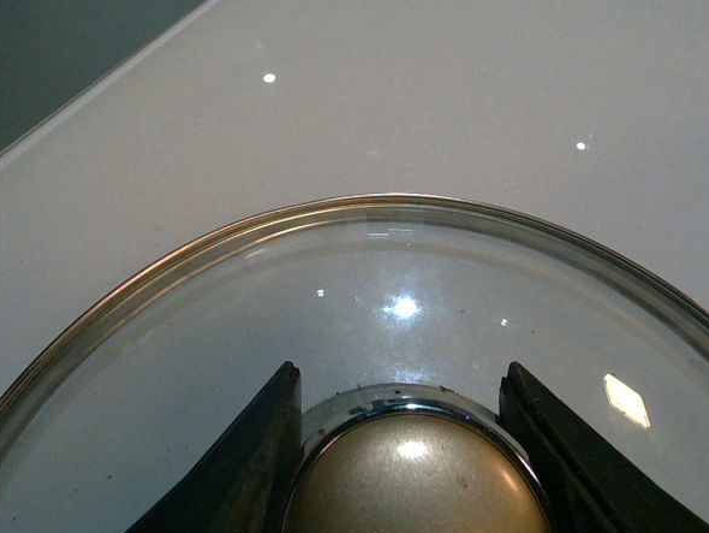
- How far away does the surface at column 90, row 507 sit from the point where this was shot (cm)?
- 13.2 cm
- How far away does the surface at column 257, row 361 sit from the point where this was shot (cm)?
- 15.9 cm
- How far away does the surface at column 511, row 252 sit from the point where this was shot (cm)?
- 17.2 cm
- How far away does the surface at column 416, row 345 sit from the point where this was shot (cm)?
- 16.2 cm
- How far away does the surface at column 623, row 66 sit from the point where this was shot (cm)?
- 26.5 cm
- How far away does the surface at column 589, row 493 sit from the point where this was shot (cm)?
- 6.6 cm
